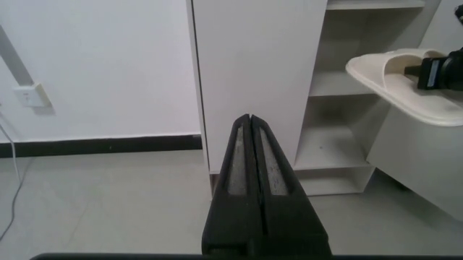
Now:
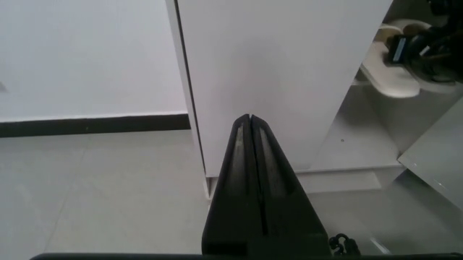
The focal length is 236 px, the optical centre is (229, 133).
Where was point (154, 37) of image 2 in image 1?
[173, 72]
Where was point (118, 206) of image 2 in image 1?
[135, 208]
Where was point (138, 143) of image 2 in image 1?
[153, 159]
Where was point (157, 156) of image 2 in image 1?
[169, 169]
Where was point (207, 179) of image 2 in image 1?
[211, 179]
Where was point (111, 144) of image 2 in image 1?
[131, 161]
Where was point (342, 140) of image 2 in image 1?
[318, 147]
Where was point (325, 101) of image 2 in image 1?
[294, 103]
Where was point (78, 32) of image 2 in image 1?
[119, 69]
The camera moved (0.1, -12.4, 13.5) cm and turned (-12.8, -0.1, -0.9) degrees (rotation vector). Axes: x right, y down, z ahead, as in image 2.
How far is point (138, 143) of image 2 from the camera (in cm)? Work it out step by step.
Same point in image 1: (153, 159)
Lens distortion: small
With the camera's turn undone = (153, 159) rotated by (12.8, 0.1, 0.9) degrees = (153, 105)
Shift in y = 105 - 143 = -38 px
Pixels from centre = 105 - 133 = -28 px
Depth = (focal length * move down - pixels from centre * move ahead) / shift = (236 * (-12.4) - (-28) * 13.5) / (-38) = (-2926.4 - (-378)) / (-38) = -2548.4 / (-38) = 67.1 cm
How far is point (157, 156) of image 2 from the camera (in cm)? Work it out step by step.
Same point in image 1: (169, 169)
Lens distortion: small
With the camera's turn undone = (169, 169) rotated by (12.8, 0.1, 0.9) degrees = (170, 115)
Shift in y = 115 - 156 = -41 px
Pixels from centre = 115 - 133 = -18 px
Depth = (focal length * move down - pixels from centre * move ahead) / shift = (236 * (-12.4) - (-18) * 13.5) / (-41) = (-2926.4 - (-243)) / (-41) = -2683.4 / (-41) = 65.4 cm
